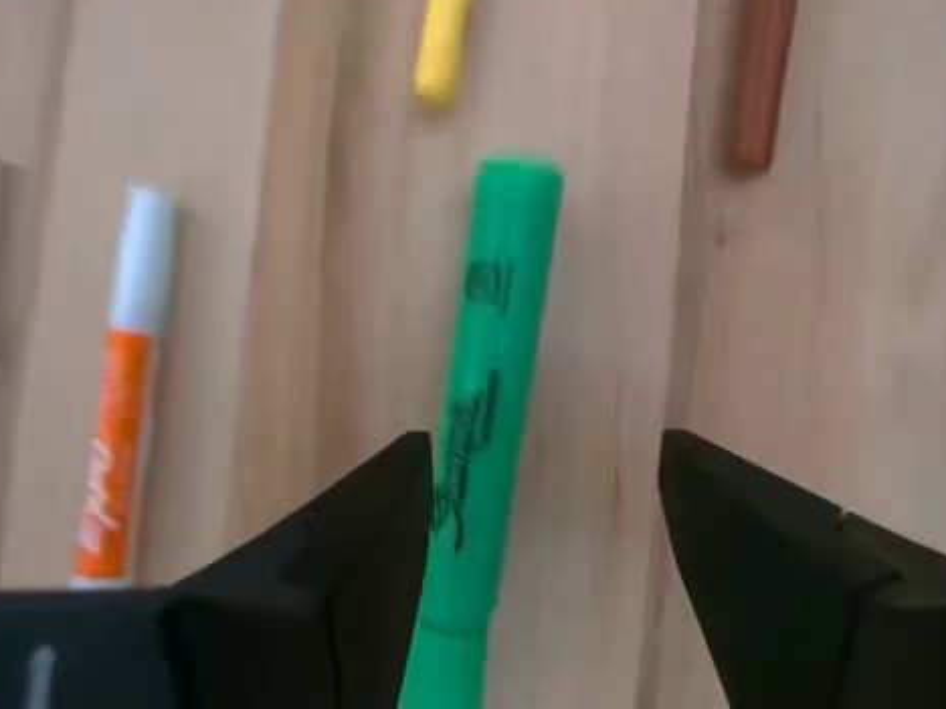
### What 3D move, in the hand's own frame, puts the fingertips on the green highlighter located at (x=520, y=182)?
left: 0.5 cm, up: 4.3 cm and forward: 3.2 cm

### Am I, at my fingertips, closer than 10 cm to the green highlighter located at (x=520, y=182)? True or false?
true

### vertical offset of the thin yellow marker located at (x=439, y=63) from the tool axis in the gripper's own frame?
up: 6.5 cm

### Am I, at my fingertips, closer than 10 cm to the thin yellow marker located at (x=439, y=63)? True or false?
true

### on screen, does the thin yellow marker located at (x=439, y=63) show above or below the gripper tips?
above

